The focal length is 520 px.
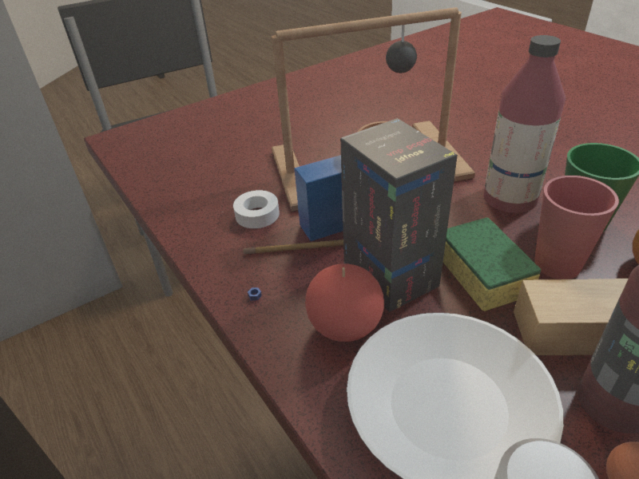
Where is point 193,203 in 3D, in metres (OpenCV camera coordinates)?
(-0.173, -0.050, 0.713)

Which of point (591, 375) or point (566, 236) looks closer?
point (591, 375)

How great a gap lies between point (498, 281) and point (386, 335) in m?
0.127

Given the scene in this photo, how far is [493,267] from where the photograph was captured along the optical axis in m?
0.533

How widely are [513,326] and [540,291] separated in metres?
0.050

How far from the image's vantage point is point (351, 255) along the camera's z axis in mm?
572

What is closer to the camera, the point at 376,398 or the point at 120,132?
the point at 376,398

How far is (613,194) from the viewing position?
52.0 centimetres

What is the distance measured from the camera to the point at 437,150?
46.7cm

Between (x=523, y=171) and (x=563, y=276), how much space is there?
13.6 centimetres

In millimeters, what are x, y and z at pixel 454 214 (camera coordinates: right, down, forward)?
(172, -32, 664)

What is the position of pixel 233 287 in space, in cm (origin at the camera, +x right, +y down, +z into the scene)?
(-9.7, 5.3, 58.4)

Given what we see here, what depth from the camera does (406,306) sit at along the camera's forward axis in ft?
1.797

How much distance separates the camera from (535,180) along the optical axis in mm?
631

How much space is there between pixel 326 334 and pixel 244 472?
95.6 cm

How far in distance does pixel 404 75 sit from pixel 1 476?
983 millimetres

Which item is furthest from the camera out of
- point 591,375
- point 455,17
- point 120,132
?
point 120,132

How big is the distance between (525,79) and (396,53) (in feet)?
0.538

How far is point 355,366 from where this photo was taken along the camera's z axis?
18.25 inches

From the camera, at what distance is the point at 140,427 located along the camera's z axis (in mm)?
1399

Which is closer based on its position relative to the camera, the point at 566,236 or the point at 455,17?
the point at 566,236

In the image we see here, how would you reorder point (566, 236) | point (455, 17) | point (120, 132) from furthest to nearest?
1. point (120, 132)
2. point (455, 17)
3. point (566, 236)

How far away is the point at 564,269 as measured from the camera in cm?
55.5
